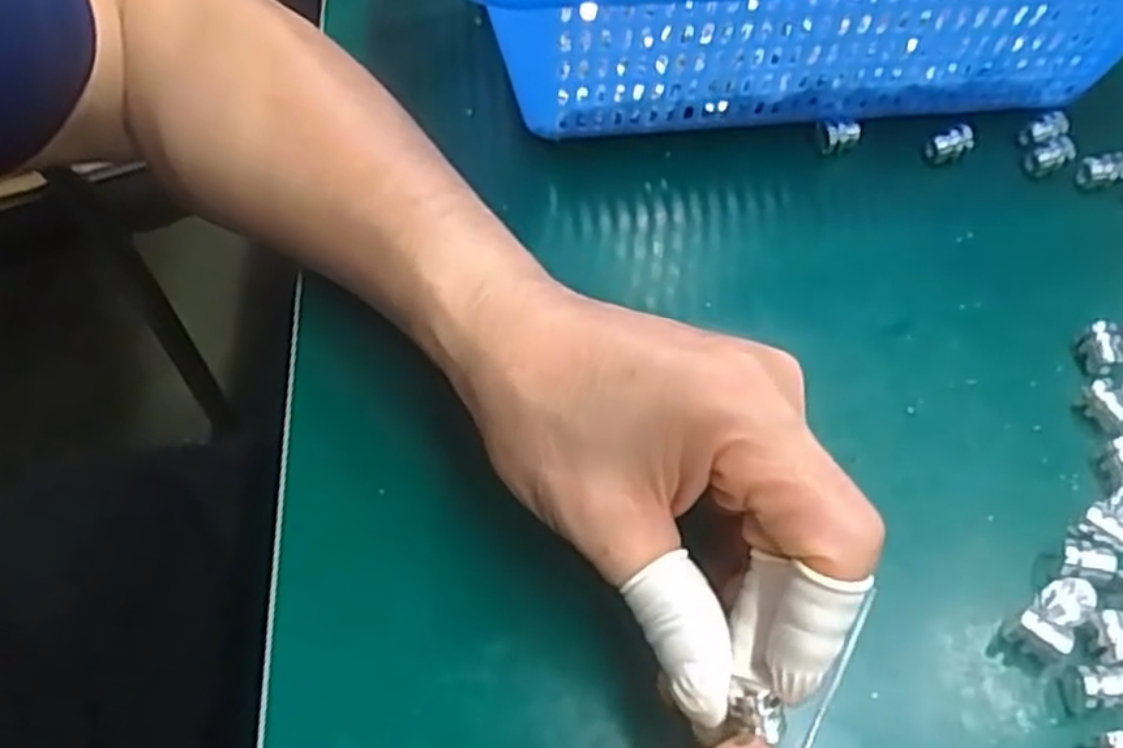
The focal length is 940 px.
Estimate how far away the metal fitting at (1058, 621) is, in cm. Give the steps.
Edge pixels: (1087, 579), (1038, 643)
True span ≈ 2.4 cm
Span in the image = √((1087 − 1038)² + (643 − 579)²) = 81 px
Distance = focal length × true span ÷ span in the image = 940 × 2.4 ÷ 81 = 27.9 cm
